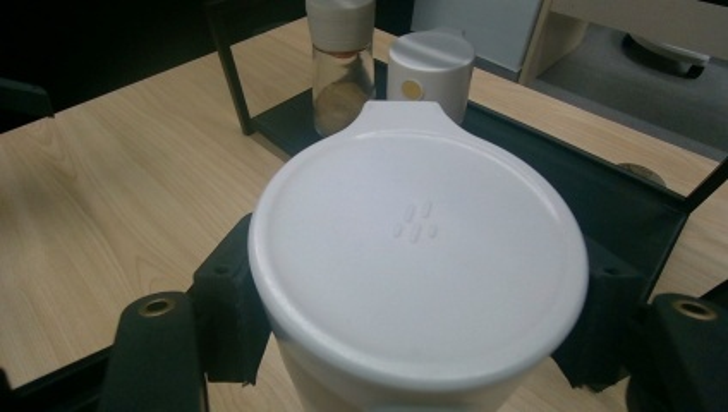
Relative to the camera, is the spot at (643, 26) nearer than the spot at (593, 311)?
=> no
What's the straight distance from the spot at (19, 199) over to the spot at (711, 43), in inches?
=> 68.2 inches
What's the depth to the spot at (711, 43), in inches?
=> 46.4 inches
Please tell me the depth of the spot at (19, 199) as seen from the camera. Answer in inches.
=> 15.0 inches
